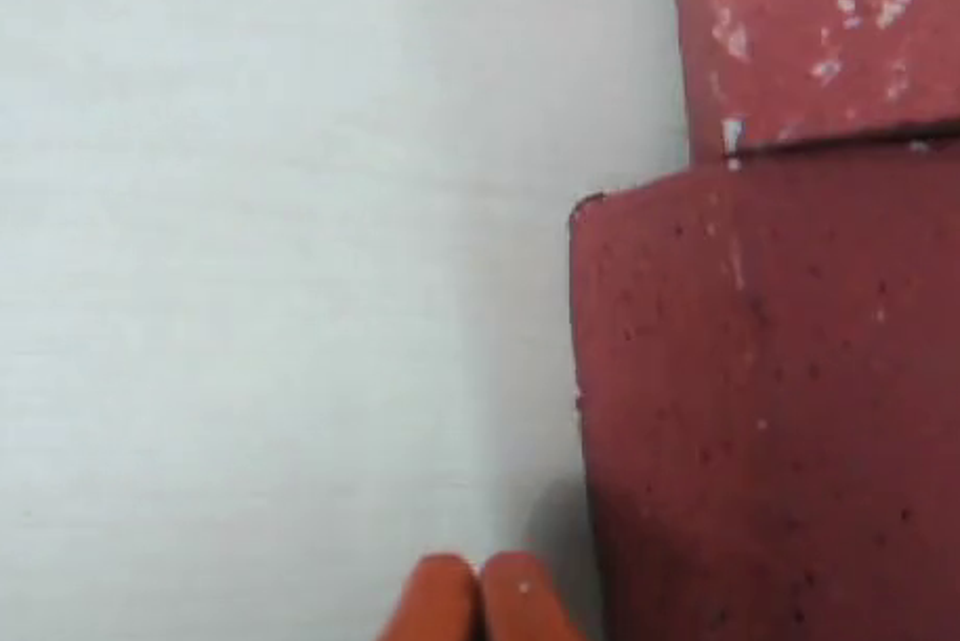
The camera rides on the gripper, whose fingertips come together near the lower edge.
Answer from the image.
Q1. Which way is the brick at [858, 364] from the hand, and how far along each of the hand's axes?
A1. right by 4.4 centimetres, up by 2.9 centimetres, forward by 1.1 centimetres

